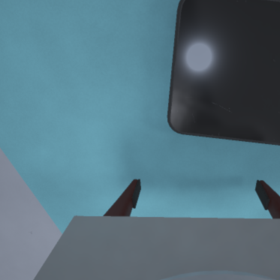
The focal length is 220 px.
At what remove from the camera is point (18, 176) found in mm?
162

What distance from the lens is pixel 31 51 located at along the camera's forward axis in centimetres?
12.9

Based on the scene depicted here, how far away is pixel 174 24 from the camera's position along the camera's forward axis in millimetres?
109

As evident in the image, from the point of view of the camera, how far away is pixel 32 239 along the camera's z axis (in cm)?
18.4

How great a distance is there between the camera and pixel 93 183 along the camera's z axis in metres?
0.153

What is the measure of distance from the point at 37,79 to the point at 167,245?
11.3 centimetres

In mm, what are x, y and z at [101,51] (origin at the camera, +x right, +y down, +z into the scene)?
(-18, -45, 121)

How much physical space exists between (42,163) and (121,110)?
0.065 m

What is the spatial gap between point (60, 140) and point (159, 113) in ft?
0.211

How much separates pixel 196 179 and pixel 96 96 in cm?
7.9

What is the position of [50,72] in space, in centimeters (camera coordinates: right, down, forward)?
(-4.7, -3.6, 13.1)

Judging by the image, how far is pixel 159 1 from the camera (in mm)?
107

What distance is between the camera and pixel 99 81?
12.7cm

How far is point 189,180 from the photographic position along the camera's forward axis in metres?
0.139

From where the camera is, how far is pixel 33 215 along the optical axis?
17.4 centimetres

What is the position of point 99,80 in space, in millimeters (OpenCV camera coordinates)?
(-21, -32, 127)
